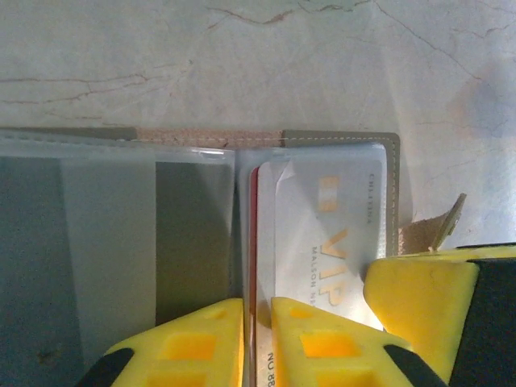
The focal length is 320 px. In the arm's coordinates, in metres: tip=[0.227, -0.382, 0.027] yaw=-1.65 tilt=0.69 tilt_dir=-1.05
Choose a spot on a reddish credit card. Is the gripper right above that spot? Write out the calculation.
Reddish credit card: pixel (253, 234)
Going straight down, the gripper lands at: (256, 314)
Gap right in the picture ≈ -0.002 m
Gap up in the picture ≈ 0.025 m
Picture right, in the arm's axes = (cos(yaw), sin(yaw)) = (cos(-1.65), sin(-1.65)) = (-0.079, -0.997)
Picture up, in the arm's axes = (-sin(yaw), cos(yaw)) = (0.997, -0.079)
Move = gap right · picture right + gap up · picture up = -0.002 · (-0.079, -0.997) + 0.025 · (0.997, -0.079) = (0.025, 0.000) m
Goal = tip + move = (0.227, -0.382) + (0.025, 0.000) = (0.252, -0.382) m
Length of the move = √(0.025² + 0.000²) = 0.025 m
Lined up (within 0.02 m)? 0.025 ≥ 0.02, so no
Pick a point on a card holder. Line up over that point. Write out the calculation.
Card holder: pixel (189, 234)
Going straight down, the gripper lands at: (256, 314)
Gap right in the picture ≈ -0.018 m
Gap up in the picture ≈ 0.026 m
Picture right, in the arm's axes = (cos(yaw), sin(yaw)) = (cos(-1.65), sin(-1.65)) = (-0.079, -0.997)
Picture up, in the arm's axes = (-sin(yaw), cos(yaw)) = (0.997, -0.079)
Move = gap right · picture right + gap up · picture up = -0.018 · (-0.079, -0.997) + 0.026 · (0.997, -0.079) = (0.027, 0.016) m
Goal = tip + move = (0.227, -0.382) + (0.027, 0.016) = (0.254, -0.366) m
Length of the move = √(0.027² + 0.016²) = 0.031 m
Lined up before the move (within 0.02 m)? 0.031 ≥ 0.02, so no
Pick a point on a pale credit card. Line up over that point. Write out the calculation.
Pale credit card: pixel (330, 226)
Going straight down, the gripper lands at: (256, 314)
Gap right in the picture ≈ 0.027 m
Gap up in the picture ≈ 0.024 m
Picture right, in the arm's axes = (cos(yaw), sin(yaw)) = (cos(-1.65), sin(-1.65)) = (-0.079, -0.997)
Picture up, in the arm's axes = (-sin(yaw), cos(yaw)) = (0.997, -0.079)
Move = gap right · picture right + gap up · picture up = 0.027 · (-0.079, -0.997) + 0.024 · (0.997, -0.079) = (0.022, -0.029) m
Goal = tip + move = (0.227, -0.382) + (0.022, -0.029) = (0.249, -0.411) m
Length of the move = √(0.022² + (-0.029)²) = 0.036 m
Lined up before the move (within 0.02 m)? 0.036 ≥ 0.02, so no
